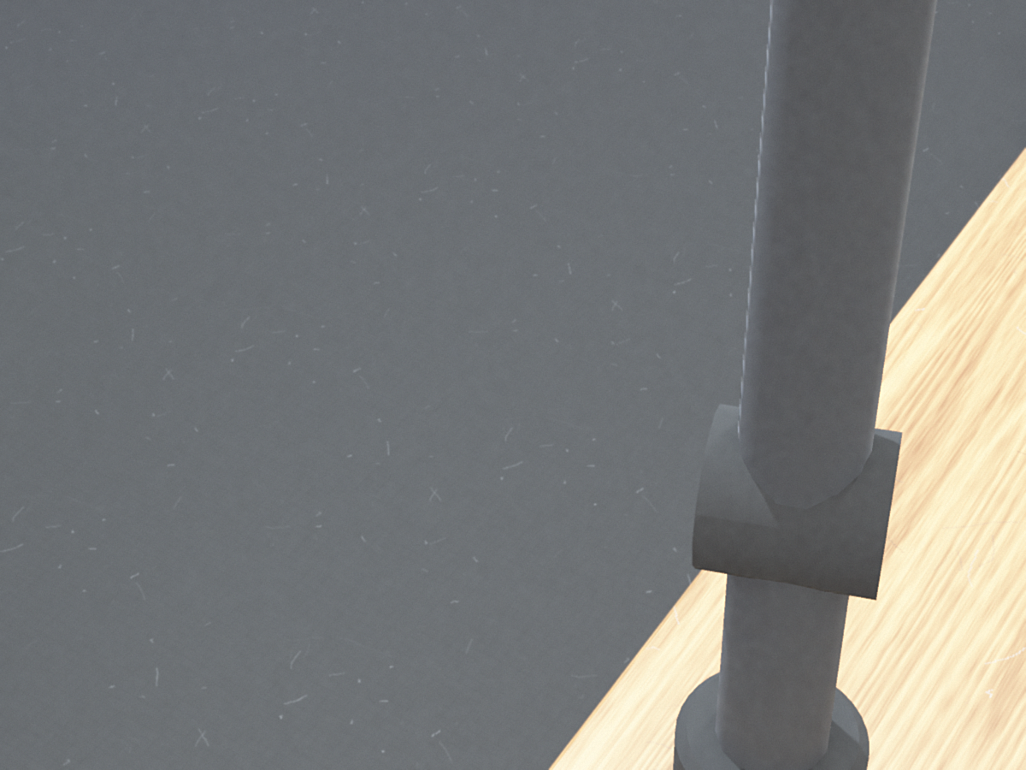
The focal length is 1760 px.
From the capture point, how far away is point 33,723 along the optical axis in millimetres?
1737

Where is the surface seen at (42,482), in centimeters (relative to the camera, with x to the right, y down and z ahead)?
(-53.3, 11.1, 199.4)

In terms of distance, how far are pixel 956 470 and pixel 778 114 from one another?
360 millimetres

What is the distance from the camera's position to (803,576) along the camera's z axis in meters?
0.529

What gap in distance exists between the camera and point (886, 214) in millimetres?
455

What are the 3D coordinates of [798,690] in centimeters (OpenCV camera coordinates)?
(9.3, 10.0, 57.4)

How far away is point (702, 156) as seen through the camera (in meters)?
2.449

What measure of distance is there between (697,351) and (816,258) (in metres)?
1.679

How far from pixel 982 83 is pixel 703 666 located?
2.054 metres

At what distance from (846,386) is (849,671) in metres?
0.226

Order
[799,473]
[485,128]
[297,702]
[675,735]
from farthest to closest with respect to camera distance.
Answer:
[485,128] > [297,702] > [675,735] > [799,473]

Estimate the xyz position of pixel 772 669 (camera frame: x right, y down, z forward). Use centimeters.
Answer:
(8.4, 9.2, 56.8)

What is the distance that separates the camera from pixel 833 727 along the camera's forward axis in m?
0.619

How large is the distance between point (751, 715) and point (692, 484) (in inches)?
54.32

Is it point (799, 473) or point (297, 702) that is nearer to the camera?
point (799, 473)

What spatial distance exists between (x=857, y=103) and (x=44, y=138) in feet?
7.392

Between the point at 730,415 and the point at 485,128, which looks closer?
the point at 730,415

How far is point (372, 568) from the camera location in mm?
1880

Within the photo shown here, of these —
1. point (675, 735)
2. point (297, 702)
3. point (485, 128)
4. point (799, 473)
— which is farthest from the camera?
point (485, 128)

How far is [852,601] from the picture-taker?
0.709m

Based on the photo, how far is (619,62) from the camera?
2.641 metres

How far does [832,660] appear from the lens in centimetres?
57.3
